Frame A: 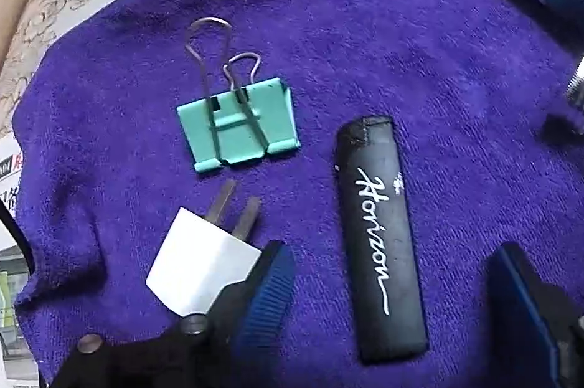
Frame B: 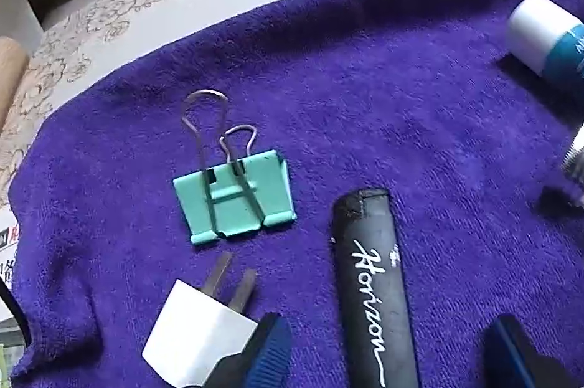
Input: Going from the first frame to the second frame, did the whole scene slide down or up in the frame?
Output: down
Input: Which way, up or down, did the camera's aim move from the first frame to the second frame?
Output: up
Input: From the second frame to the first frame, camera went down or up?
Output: down
